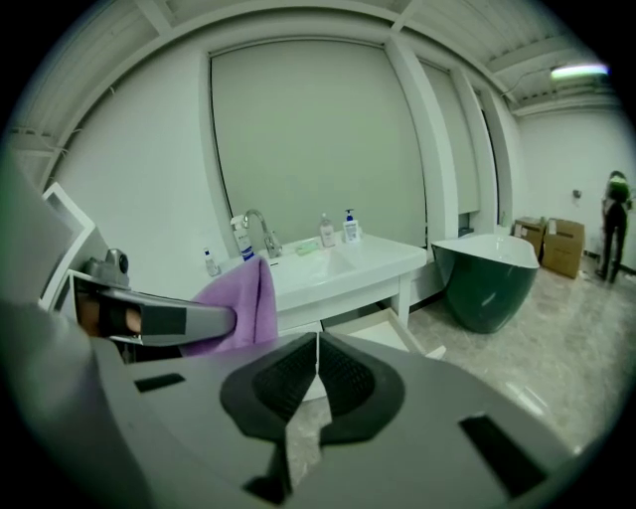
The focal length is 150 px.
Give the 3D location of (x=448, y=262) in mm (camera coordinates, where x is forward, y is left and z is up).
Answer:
(767, -802, -45)

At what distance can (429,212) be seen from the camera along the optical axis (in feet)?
3.77

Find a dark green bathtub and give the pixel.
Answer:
(487,273)

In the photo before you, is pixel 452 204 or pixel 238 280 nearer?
pixel 238 280

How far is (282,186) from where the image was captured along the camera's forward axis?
35.47 inches

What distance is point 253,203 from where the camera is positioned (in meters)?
0.89

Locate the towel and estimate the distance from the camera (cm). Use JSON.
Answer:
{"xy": [242, 307], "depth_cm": 12.0}

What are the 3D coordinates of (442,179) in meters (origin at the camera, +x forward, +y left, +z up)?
(0.924, -0.981, 0.611)

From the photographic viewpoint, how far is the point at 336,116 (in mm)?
827

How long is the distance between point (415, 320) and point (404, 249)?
3.075 feet

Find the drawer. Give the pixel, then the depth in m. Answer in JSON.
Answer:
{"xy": [383, 327], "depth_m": 0.508}

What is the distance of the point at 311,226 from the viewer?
1.01 meters

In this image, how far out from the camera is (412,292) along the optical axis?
1.09 meters

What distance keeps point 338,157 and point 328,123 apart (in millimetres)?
258

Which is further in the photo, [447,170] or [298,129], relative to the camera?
[447,170]

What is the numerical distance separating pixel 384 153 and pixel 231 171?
3.603 feet

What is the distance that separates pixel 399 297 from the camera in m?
0.47

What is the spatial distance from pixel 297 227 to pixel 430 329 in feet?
4.09

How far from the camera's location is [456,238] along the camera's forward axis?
3.550ft

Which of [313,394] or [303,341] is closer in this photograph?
[303,341]
